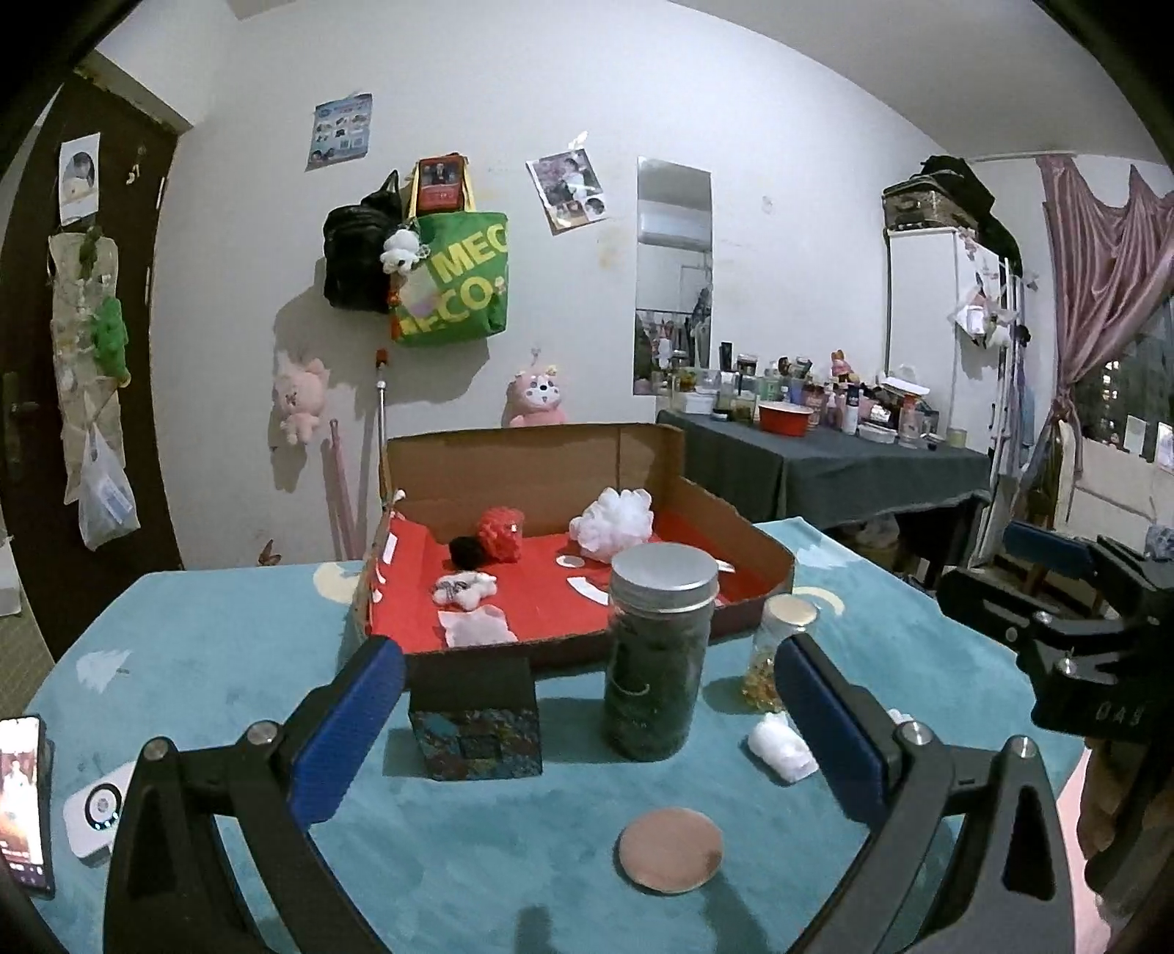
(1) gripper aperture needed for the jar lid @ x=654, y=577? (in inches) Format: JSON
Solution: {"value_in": 2.1}
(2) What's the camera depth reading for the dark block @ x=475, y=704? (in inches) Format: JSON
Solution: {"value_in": 8.2}
